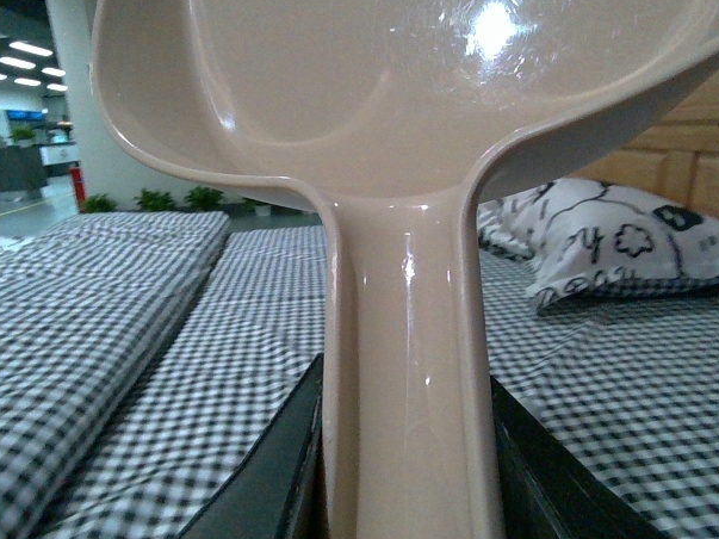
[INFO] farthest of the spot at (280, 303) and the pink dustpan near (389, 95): the spot at (280, 303)
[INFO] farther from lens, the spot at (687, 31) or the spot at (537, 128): the spot at (687, 31)
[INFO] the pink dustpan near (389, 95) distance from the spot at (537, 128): 9.5 cm
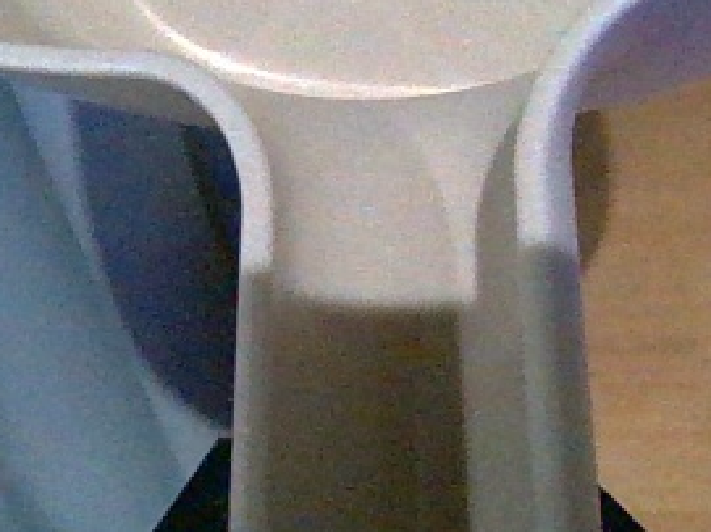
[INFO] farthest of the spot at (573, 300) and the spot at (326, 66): the spot at (326, 66)
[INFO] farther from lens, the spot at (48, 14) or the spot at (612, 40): the spot at (48, 14)
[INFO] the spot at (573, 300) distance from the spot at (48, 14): 13.8 cm
